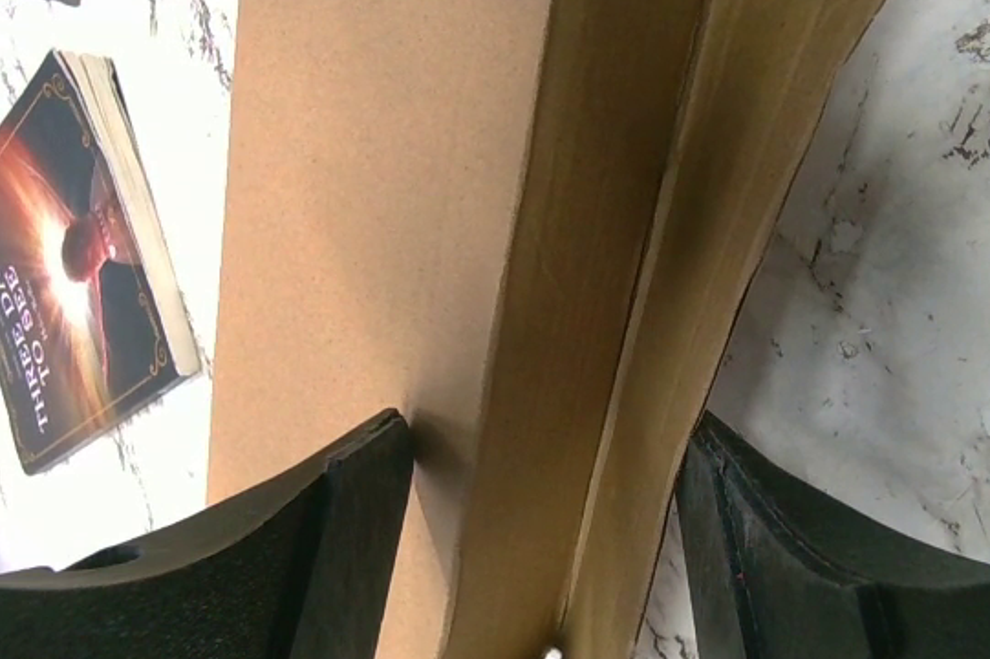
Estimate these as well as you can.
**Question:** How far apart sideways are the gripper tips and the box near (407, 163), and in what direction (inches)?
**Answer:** Around 0.9in left.

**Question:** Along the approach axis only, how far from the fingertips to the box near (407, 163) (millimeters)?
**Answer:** Looks like 28mm.

